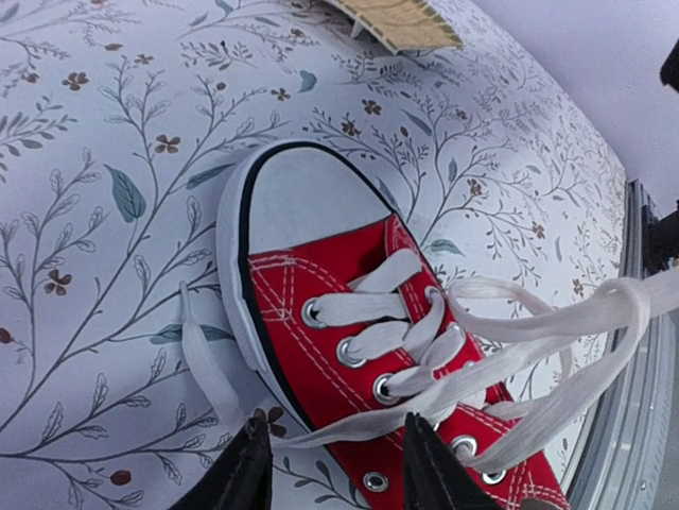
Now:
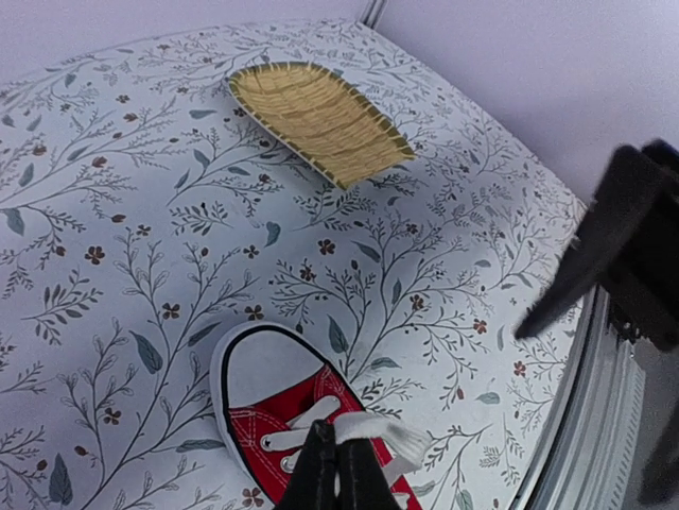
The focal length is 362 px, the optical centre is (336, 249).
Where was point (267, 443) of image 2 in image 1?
[314, 313]
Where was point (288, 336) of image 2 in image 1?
[343, 163]
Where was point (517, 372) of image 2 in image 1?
[576, 290]
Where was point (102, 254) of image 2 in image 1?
[85, 80]
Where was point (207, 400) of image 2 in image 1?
[207, 264]
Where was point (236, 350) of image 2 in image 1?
[268, 165]
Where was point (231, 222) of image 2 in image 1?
[257, 63]
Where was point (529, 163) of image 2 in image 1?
[562, 97]
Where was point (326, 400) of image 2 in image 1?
[403, 254]
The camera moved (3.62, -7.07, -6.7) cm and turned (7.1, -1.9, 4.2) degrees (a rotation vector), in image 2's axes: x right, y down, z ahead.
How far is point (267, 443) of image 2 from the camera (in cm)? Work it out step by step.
In image 1: (314, 313)
Lens distortion: too large to triangulate
Depth by eye ~ 17.6 cm
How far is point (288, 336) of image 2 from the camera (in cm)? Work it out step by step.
In image 1: (343, 163)
Lens distortion: small
With the camera's turn undone = (343, 163) rotated by (-7.1, 1.9, -4.2) degrees = (350, 208)
Parallax in y = 208 - 336 = -128 px
Pixels from centre = 208 - 249 = -41 px
Depth = (focal length * move down - pixels from centre * move ahead) / parallax = (362 * (-7.07) - (-41) * (-6.7)) / (-128) = (-2559.34 - 274.7) / (-128) = -2834.04 / (-128) = 22.1 cm
